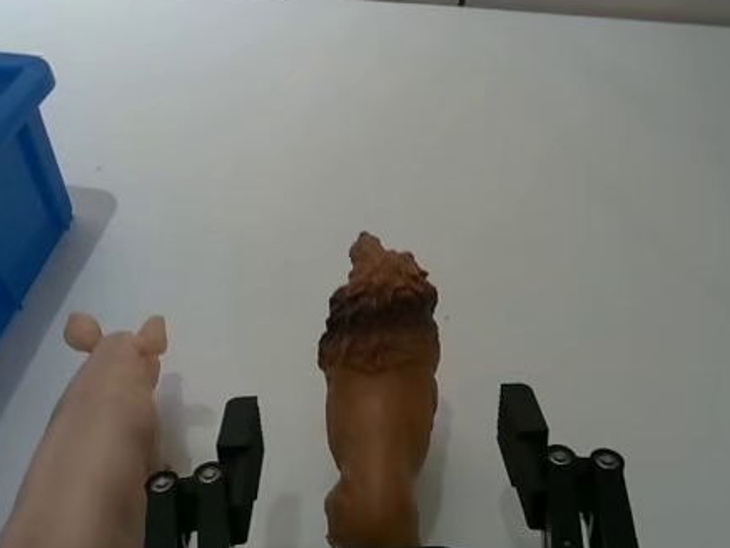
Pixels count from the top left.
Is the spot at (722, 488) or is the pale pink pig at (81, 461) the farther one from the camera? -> the spot at (722, 488)
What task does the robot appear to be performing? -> Picking up a toy animal.
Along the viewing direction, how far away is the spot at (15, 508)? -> 15.5 centimetres
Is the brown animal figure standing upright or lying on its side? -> The brown animal figure is standing upright.
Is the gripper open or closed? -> The gripper is open.
